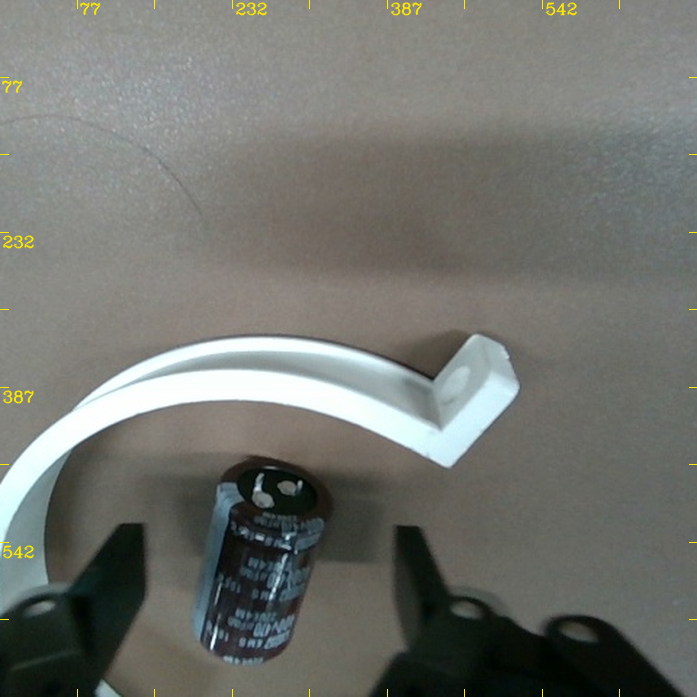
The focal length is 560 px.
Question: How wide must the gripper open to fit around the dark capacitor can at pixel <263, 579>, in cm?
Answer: ~2.7 cm

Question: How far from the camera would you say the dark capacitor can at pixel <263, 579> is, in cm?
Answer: ~13.8 cm

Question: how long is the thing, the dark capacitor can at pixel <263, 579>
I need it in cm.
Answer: ~5.3 cm

